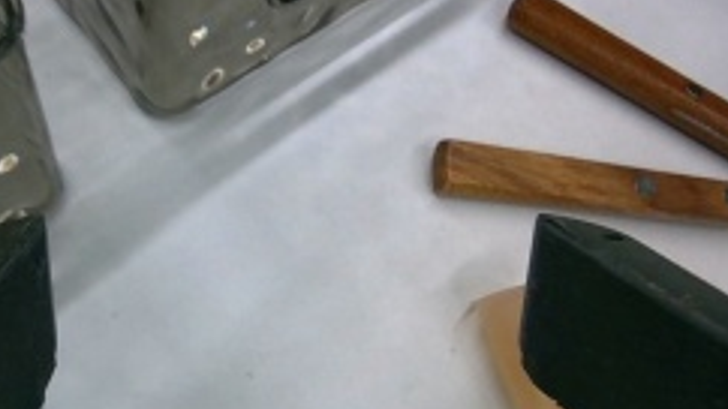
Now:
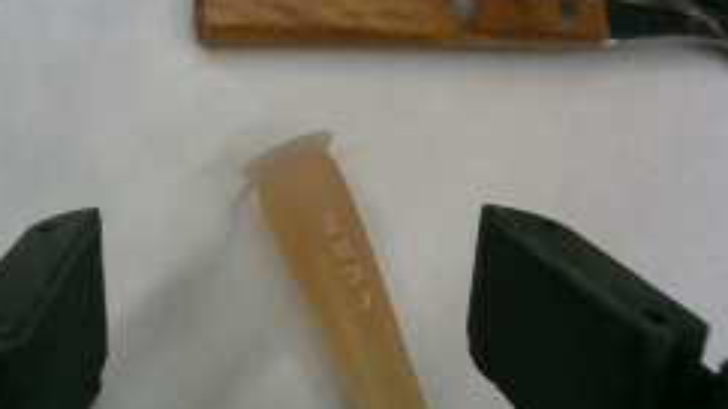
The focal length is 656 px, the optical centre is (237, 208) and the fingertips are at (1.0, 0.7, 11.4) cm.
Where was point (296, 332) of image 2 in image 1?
out of view
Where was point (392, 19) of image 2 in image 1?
[591, 192]
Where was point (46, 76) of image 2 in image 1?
[318, 206]
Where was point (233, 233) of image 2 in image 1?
[456, 346]
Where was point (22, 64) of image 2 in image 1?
[300, 194]
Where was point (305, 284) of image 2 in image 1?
[520, 395]
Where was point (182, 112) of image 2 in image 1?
[419, 245]
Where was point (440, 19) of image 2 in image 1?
[628, 196]
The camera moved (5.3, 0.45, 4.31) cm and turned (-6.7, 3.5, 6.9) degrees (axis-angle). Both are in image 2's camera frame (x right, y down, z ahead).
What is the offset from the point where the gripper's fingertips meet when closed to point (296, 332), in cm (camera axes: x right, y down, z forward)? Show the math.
Same point in image 1: out of view, so can't triangulate
Depth ≈ 13.9 cm
Right of the camera = (x − centre x) × depth / focal length = (296 − 237) × 13.9 / 656 = 1.3 cm
Down from the camera = (y − centre y) × depth / focal length = (332 − 208) × 13.9 / 656 = 2.6 cm
Offset = (right, down, depth) − fingertips = (1.3, 2.6, 13.9) − (1.0, 0.7, 11.4) = (0.3, 1.9, 2.5) cm
Would closing now pinch that exact spot? no
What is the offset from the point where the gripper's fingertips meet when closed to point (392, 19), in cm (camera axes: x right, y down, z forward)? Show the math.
Same point in image 1: (591, 192)
Lens distortion: small
With the camera's turn undone = (591, 192) rotated by (6.7, -3.5, -6.9) degrees = (536, 77)
Parallax in x = 536 − 392 = 144 px
Pixels from centre = 536 − 237 = 299 px
Depth = (focal length × move right − pixels from centre × move ahead) / parallax = (656 × 5.3 − 299 × 4.31) / 144 = (3476.8 − 1288.69) / 144 = 2188.11 / 144 = 15.2 cm
Right of the camera = (x − centre x) × depth / focal length = (392 − 237) × 15.2 / 656 = 3.6 cm
Down from the camera = (y − centre y) × depth / focal length = (19 − 208) × 15.2 / 656 = -4.4 cm
Offset = (right, down, depth) − fingertips = (3.6, -4.4, 15.2) − (1.0, 0.7, 11.4) = (2.6, -5.1, 3.8) cm
Would closing now pinch that exact spot? no
